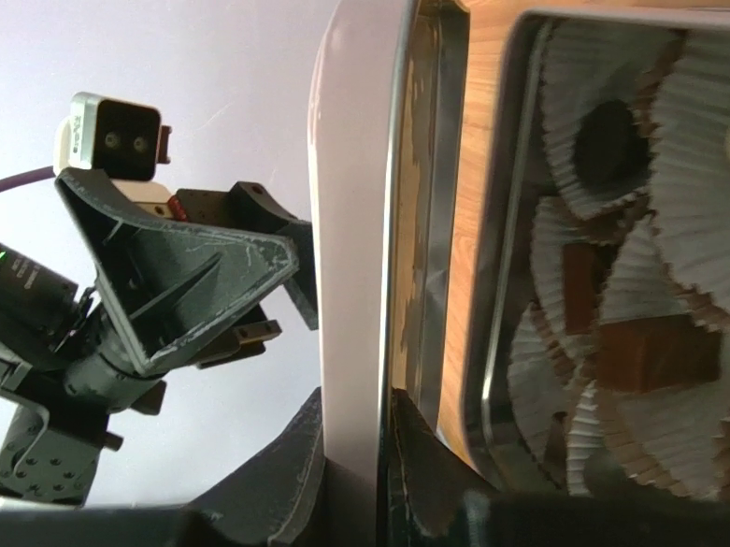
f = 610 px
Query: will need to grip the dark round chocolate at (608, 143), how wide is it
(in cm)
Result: About 2.4 cm.
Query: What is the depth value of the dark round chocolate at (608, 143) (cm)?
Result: About 21.6 cm.
